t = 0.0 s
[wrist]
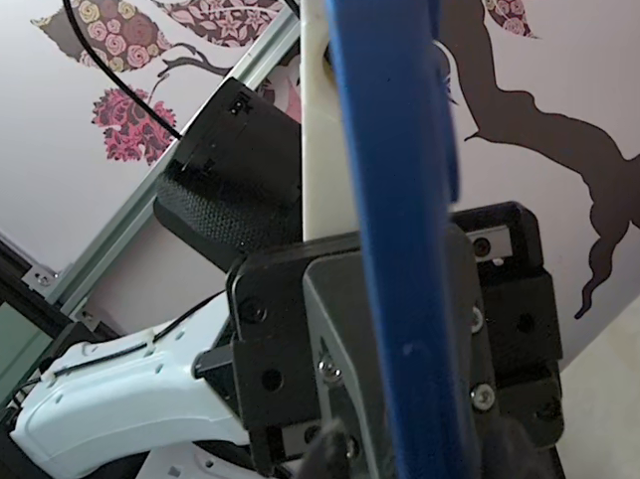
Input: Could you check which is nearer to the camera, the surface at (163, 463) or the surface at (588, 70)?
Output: The surface at (163, 463)
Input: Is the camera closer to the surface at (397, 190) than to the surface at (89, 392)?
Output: Yes
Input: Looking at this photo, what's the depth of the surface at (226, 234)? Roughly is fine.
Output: 284 mm
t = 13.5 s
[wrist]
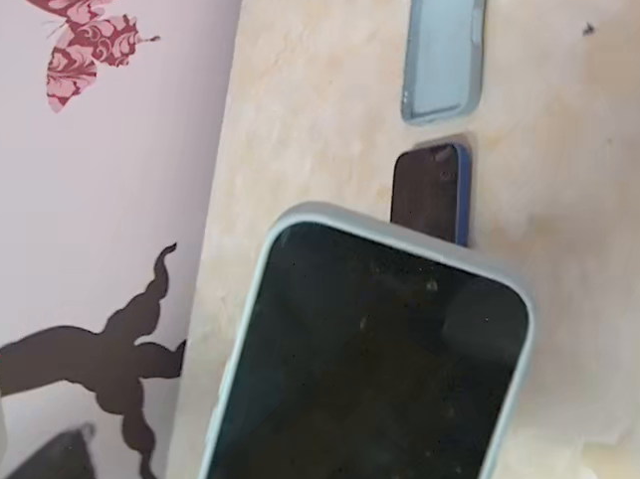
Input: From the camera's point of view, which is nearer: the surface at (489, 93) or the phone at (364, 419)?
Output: The phone at (364, 419)
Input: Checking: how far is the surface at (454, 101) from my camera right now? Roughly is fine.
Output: 416 mm
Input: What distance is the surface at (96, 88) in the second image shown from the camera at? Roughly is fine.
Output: 801 mm
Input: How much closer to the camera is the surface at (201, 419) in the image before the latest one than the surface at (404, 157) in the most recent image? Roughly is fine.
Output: 63 mm
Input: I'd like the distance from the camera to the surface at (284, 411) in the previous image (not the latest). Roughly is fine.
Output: 228 mm
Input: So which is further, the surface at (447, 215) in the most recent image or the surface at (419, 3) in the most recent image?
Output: The surface at (419, 3) in the most recent image
